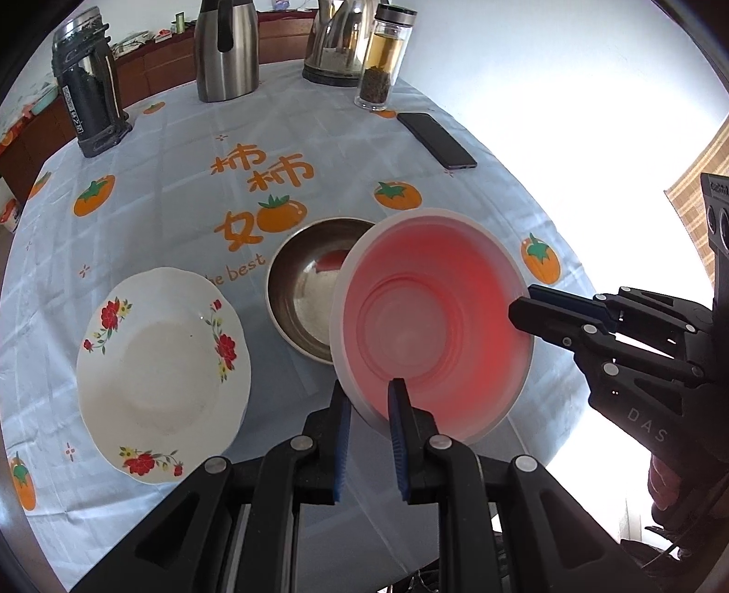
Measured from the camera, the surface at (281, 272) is 21.5 centimeters away.
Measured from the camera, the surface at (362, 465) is 20.7 centimeters away.
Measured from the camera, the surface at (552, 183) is 116.0 centimeters away.
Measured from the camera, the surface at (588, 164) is 92.9 centimeters away.
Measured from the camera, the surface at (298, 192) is 31.9 centimeters away.
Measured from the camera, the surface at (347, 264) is 12.0 centimeters away.
